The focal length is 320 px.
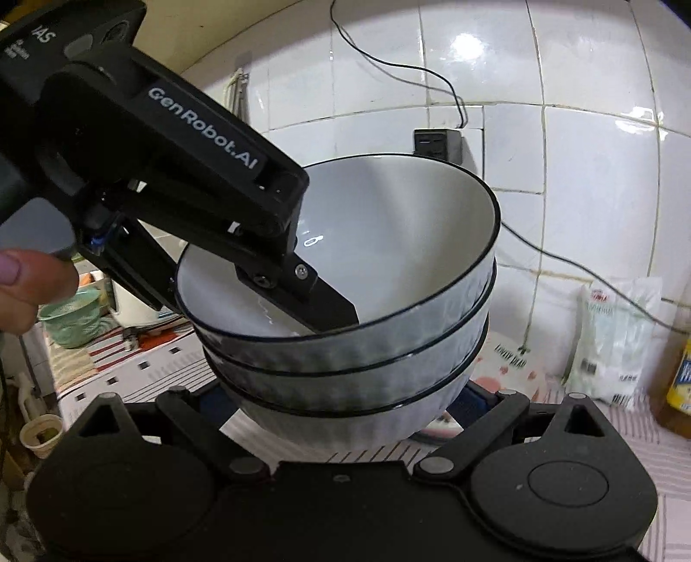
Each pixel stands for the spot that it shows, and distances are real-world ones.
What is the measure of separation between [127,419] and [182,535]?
0.042 metres

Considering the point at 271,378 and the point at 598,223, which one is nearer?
the point at 271,378

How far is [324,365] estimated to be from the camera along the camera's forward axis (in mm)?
75

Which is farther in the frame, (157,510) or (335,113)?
(335,113)

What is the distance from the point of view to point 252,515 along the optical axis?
0.044 meters

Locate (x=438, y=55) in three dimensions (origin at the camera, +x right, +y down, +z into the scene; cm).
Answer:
(13.1, -32.8, 32.4)

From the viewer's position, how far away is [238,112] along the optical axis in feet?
1.769

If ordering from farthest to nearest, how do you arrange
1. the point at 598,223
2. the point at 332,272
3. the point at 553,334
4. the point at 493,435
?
1. the point at 553,334
2. the point at 598,223
3. the point at 332,272
4. the point at 493,435

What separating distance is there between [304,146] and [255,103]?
16.3 cm

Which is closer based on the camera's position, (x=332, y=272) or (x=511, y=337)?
(x=332, y=272)

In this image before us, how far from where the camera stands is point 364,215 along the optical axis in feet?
0.518

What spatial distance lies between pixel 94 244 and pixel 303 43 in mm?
533

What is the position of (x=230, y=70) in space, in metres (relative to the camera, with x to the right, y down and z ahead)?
(-0.238, -0.503, 0.543)

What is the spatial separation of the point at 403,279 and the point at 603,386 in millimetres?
322

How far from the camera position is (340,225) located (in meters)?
0.162

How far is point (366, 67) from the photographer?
38.8cm

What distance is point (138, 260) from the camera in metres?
0.131

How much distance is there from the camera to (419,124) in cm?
38.0

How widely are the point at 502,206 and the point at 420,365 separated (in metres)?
0.355

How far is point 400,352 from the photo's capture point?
7.7cm

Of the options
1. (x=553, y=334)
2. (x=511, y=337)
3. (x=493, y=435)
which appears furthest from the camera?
(x=511, y=337)

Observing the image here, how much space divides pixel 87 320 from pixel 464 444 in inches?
24.52

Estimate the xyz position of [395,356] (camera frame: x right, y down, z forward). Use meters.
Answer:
(0.014, 0.013, 0.077)
